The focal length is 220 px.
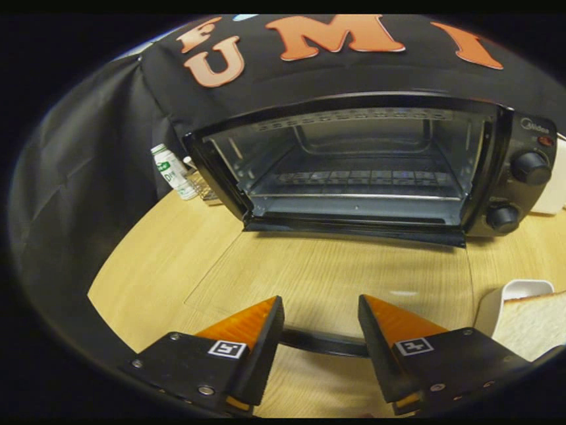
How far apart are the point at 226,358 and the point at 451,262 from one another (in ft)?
0.747

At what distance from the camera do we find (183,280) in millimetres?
332

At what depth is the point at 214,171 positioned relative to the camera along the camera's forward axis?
259 millimetres

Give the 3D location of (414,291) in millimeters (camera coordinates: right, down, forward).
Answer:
(129, 91, 173)

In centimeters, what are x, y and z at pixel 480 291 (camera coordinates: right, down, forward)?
(19.4, 9.0, 13.4)

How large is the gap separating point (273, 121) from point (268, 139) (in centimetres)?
13.7

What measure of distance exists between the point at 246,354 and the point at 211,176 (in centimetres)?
23.8

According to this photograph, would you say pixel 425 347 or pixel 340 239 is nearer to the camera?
pixel 425 347

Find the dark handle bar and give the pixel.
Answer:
[321,342]

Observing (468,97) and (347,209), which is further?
(347,209)

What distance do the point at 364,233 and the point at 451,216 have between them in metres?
0.101

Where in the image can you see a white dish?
(532, 288)

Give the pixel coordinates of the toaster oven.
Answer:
(367, 167)

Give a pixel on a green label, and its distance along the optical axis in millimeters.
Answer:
[163,165], 486 millimeters

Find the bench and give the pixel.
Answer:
[169, 256]

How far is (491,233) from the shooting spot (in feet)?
0.440

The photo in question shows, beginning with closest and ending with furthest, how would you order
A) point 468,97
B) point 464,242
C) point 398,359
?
point 398,359, point 468,97, point 464,242

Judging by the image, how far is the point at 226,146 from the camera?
0.827ft

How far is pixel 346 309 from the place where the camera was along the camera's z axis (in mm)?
194

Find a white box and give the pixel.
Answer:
(565, 177)

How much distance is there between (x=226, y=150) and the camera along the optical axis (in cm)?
25.4

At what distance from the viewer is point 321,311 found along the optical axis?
0.205 m

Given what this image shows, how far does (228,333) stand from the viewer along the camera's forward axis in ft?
0.306
